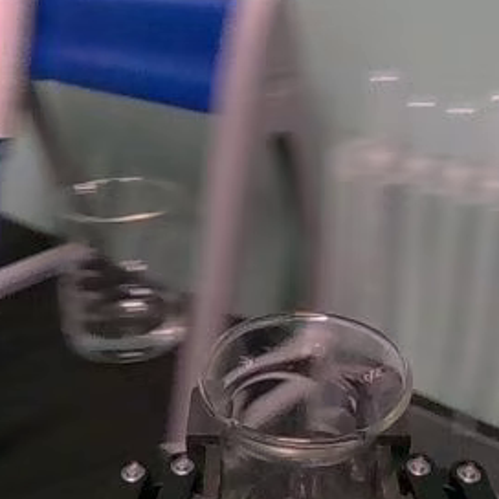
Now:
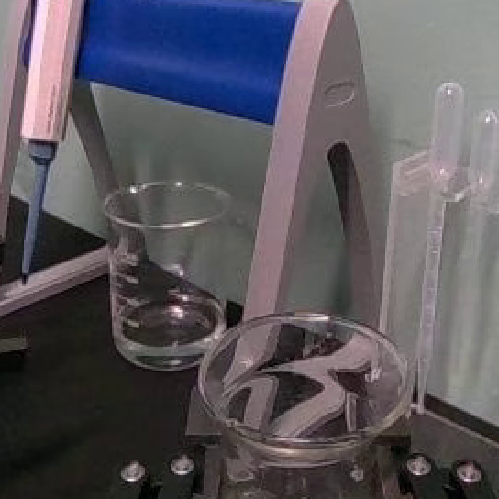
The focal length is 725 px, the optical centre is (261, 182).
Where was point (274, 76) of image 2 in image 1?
[216, 67]
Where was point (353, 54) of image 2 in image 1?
[291, 45]
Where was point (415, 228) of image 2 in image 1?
[357, 212]
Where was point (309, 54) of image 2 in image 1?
[248, 45]
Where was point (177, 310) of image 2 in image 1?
[131, 302]
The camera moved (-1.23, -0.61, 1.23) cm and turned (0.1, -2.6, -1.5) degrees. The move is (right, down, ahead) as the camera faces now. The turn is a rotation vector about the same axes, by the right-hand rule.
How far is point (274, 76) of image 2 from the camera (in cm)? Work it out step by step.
Same point in image 1: (216, 67)
Lens distortion: small
With the camera's turn undone = (216, 67) rotated by (-0.1, 2.6, 1.5) degrees = (252, 68)
Shift in x = 252 - 274 = -22 px
Pixels from centre = 252 - 261 = -9 px
Depth = (focal length × move right - pixels from centre × move ahead) / shift = (725 × (-1.23) - (-9) × 1.23) / (-22) = (-891.75 - (-11.07)) / (-22) = -880.68 / (-22) = 40.0 cm
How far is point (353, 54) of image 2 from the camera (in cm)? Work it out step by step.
Same point in image 1: (291, 45)
Lens distortion: small
With the camera's turn undone = (291, 45) rotated by (-0.1, 2.6, 1.5) degrees = (328, 47)
Shift in x = 328 - 353 = -25 px
Pixels from centre = 328 - 261 = 67 px
Depth = (focal length × move right - pixels from centre × move ahead) / shift = (725 × (-1.23) - 67 × 1.23) / (-25) = (-891.75 - 82.41) / (-25) = -974.16 / (-25) = 39.0 cm
